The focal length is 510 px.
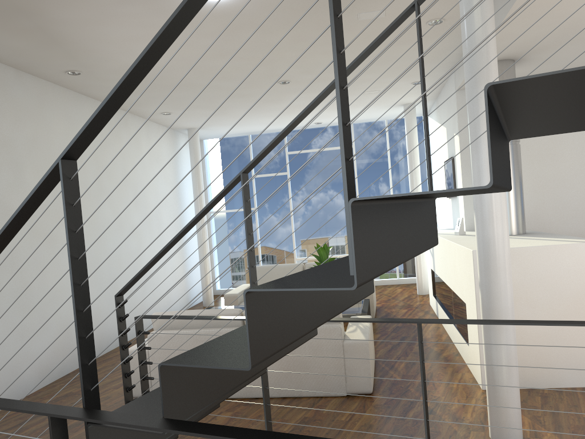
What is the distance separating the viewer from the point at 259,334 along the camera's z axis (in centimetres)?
109

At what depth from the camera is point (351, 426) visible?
2682 mm

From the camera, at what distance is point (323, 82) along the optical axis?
4926mm

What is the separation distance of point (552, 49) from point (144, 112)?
4006 mm

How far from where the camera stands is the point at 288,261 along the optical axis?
7721 millimetres

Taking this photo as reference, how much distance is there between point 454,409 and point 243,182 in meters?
1.78

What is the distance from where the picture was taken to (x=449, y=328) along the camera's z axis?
4299mm

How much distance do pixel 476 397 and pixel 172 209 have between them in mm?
4611

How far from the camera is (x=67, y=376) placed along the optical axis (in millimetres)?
4052

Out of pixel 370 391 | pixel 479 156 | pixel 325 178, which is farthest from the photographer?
pixel 325 178

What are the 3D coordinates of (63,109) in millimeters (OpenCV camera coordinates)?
(-1970, -1058, 4350)

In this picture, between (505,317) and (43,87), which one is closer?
(505,317)

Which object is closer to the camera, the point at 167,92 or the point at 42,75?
the point at 42,75

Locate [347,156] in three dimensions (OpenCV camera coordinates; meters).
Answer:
(0.10, -0.14, 0.95)

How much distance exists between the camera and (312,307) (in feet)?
4.45

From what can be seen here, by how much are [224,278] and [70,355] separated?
379cm

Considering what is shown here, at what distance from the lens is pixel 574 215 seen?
14.8 feet

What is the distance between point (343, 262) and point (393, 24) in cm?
88

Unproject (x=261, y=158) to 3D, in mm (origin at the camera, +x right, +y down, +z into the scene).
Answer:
(-123, -297, 2032)

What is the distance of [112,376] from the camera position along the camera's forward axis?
3947 millimetres

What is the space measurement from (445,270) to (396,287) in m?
2.94

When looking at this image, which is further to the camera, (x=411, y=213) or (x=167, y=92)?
(x=167, y=92)

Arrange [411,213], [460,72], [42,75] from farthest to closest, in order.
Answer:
1. [460,72]
2. [42,75]
3. [411,213]
